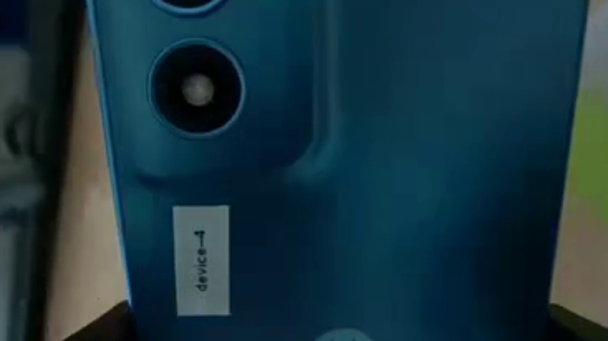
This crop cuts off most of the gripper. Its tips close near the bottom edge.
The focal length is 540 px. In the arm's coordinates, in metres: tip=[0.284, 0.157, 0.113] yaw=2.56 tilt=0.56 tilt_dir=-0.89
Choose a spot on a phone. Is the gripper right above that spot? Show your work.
Phone: at (342, 227)
Going straight down, the gripper lands at: (311, 325)
Offset right in the picture ≈ 0.014 m
Offset up in the picture ≈ 0.025 m
Picture right, in the arm's axes = (cos(yaw), sin(yaw)) = (cos(2.56), sin(2.56)) = (-0.836, 0.549)
Picture up, in the arm's axes = (-sin(yaw), cos(yaw)) = (-0.549, -0.836)
Move = offset right × picture right + offset up × picture up = 0.014 × (-0.836, 0.549) + 0.025 × (-0.549, -0.836) = (-0.025, -0.013) m
Target = tip + move = (0.284, 0.157) + (-0.025, -0.013) = (0.259, 0.144) m
Length of the move = √((-0.025)² + (-0.013)²) = 0.028 m
Lined up (within 0.02 m)? 0.028 ≥ 0.02, so no
